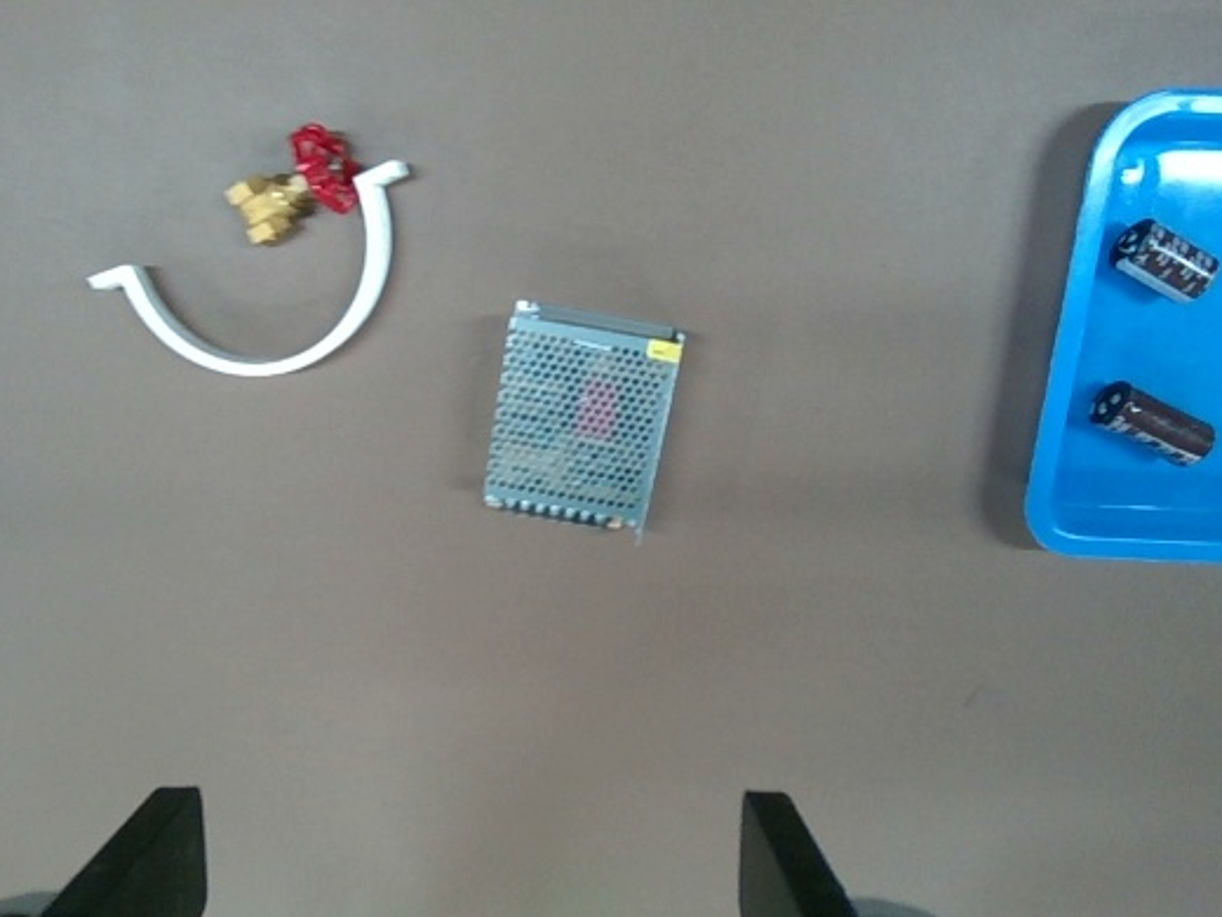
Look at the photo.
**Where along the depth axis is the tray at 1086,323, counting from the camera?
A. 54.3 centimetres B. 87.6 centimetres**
A. 54.3 centimetres

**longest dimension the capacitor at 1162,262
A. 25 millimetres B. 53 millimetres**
B. 53 millimetres

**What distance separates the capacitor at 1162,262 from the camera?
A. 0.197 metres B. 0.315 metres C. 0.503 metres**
C. 0.503 metres

